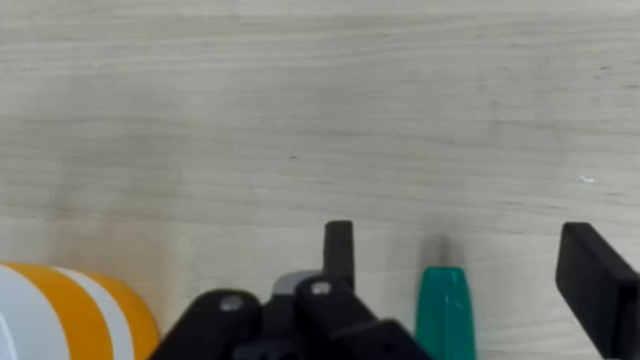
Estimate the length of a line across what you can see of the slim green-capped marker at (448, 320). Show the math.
Real span ≈ 2.0 cm
Edge pixels: (415, 322), (473, 319)
Apparent span = √((473 − 415)² + (322 − 319)²) = 58 px
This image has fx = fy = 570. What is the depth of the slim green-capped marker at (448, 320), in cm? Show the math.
Depth = focal length × real span ÷ apparent span = 570 × 2.0 ÷ 58 = 19.7 cm
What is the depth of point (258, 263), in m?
0.219
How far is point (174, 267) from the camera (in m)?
0.222
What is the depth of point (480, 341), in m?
0.206
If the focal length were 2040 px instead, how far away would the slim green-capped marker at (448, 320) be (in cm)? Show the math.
Depth = focal length × real span ÷ apparent span = 2040 × 2.0 ÷ 58 = 70.3 cm
